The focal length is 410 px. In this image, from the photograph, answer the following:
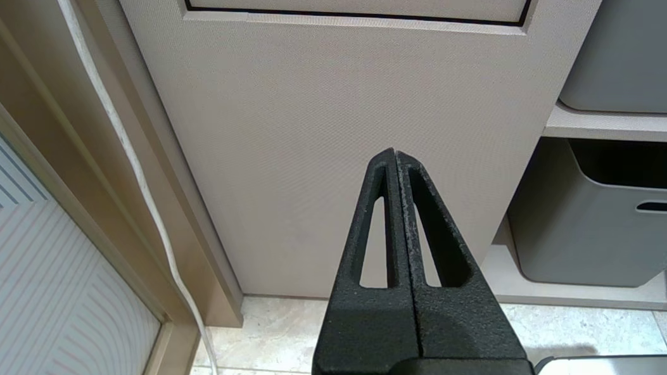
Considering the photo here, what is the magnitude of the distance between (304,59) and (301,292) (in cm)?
50.7

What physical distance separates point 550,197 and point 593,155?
0.893 feet

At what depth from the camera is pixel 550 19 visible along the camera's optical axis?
34.3 centimetres

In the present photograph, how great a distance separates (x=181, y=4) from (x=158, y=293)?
0.411 meters

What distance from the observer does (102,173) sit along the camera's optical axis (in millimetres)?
465

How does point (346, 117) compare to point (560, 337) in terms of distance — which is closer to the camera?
point (346, 117)

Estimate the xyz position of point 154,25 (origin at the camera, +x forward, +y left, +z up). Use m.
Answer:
(0.380, 0.161, 0.146)

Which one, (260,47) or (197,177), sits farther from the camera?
(197,177)

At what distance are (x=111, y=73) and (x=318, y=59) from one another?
0.602 ft

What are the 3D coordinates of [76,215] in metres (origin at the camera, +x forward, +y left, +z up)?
(0.457, 0.272, -0.030)

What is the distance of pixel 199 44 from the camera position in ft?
1.284

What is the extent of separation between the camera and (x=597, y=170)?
824 mm

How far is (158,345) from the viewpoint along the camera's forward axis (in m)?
0.661

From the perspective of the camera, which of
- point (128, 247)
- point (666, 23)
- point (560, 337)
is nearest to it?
point (666, 23)

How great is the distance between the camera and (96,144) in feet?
1.421

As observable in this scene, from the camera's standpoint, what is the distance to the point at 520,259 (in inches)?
30.89

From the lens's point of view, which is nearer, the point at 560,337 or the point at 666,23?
the point at 666,23

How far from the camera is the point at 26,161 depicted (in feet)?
1.299

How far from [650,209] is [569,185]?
127 millimetres

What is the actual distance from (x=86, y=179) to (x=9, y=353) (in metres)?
0.172

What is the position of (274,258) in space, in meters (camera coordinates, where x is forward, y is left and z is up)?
(0.695, 0.097, -0.117)

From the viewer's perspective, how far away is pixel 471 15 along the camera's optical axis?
364mm

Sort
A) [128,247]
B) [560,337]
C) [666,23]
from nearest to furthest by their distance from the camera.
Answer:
[666,23]
[128,247]
[560,337]
